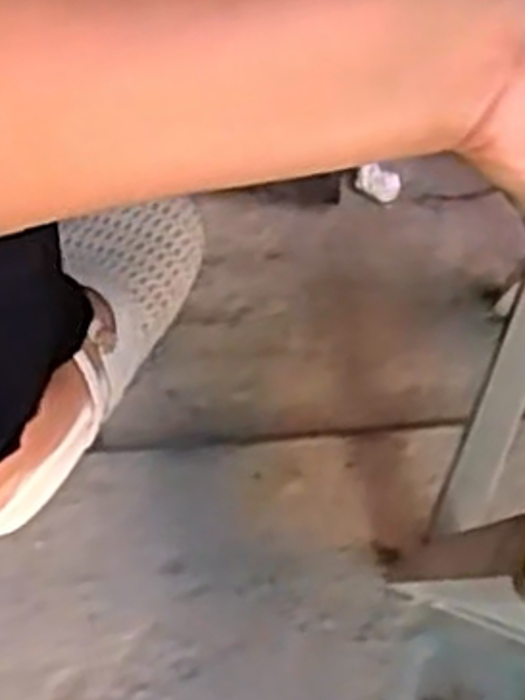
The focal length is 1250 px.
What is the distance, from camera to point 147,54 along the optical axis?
0.311m

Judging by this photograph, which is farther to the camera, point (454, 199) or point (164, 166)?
point (454, 199)

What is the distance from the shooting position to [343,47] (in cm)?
32.3

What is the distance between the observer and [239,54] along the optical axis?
31.8 cm

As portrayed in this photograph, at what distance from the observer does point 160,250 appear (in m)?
0.804

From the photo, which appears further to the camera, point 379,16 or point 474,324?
point 474,324

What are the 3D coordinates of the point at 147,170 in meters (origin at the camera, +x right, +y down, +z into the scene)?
(-0.030, -0.047, 0.326)

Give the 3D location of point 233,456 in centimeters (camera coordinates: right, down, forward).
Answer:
(-1.8, 6.9, 82.8)

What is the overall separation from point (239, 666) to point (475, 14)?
55.9cm

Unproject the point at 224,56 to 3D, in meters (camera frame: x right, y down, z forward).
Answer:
(-0.010, -0.075, 0.316)

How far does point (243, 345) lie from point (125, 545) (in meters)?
0.150

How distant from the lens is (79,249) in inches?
31.66

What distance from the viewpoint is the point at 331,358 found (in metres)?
0.842

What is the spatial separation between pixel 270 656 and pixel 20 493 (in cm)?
18.6

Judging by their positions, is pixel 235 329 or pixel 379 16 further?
pixel 235 329

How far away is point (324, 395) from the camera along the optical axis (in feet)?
2.740

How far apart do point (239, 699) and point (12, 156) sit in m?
0.558

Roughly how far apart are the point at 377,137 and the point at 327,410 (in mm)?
500

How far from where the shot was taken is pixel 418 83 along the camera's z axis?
13.03 inches

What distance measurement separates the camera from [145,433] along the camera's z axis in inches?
32.78

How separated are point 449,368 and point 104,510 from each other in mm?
242
